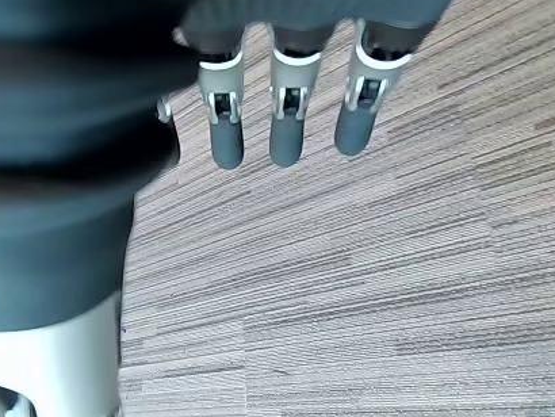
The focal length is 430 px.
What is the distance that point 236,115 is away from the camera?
146mm

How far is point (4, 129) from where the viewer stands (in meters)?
0.042

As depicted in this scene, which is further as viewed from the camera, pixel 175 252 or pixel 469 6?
pixel 175 252

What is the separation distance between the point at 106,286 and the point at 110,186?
21 millimetres

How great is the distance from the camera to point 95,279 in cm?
6.0

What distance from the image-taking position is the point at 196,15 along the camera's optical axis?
7.8 centimetres

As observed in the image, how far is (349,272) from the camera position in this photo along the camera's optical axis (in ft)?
2.518

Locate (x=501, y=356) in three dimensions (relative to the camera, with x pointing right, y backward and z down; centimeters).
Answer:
(29.7, -61.9, 20.2)

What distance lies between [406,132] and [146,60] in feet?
2.566

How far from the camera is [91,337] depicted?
73mm

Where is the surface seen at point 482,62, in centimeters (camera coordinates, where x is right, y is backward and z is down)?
(31.5, -76.3, -22.5)

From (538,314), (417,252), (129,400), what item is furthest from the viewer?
(129,400)

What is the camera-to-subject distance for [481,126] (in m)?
0.731

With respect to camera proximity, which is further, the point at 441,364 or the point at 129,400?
the point at 129,400

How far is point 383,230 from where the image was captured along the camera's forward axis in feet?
2.491

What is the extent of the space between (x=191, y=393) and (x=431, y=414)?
46.2 centimetres

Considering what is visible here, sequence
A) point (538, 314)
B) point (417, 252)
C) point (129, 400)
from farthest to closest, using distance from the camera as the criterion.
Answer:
point (129, 400) > point (417, 252) > point (538, 314)

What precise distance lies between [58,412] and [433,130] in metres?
0.770

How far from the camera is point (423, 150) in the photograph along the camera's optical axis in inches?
30.25

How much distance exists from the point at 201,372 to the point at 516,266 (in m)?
0.589

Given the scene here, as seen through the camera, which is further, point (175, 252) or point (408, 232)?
point (175, 252)

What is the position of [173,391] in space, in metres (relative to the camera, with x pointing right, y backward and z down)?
(-0.222, -0.880, 0.401)

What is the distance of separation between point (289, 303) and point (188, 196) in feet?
1.323
